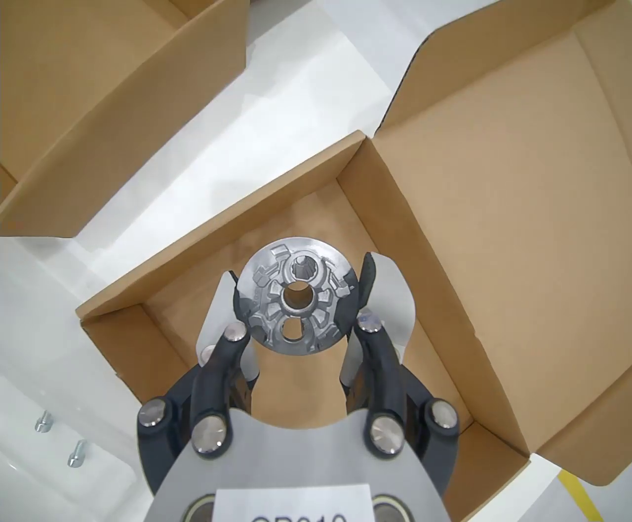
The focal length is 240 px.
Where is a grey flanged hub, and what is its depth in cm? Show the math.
Location: (296, 302)
Edge pixels: (292, 354), (302, 237)
Apparent span = √((302 - 292)² + (354 - 237)²) = 117 px
Real span ≈ 5.8 cm
Distance from the camera = focal length · real span / apparent span = 240 · 5.8 / 117 = 11.9 cm
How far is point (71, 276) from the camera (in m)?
0.187
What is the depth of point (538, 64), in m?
0.143
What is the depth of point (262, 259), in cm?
11.5
